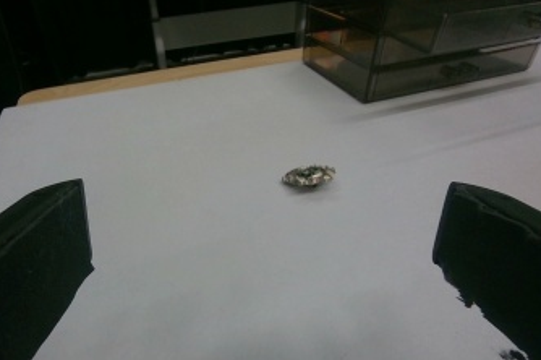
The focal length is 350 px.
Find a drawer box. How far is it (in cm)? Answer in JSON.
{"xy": [438, 34], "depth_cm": 27.3}
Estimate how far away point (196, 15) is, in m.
1.684
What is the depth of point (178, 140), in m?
0.327
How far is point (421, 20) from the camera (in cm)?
28.6
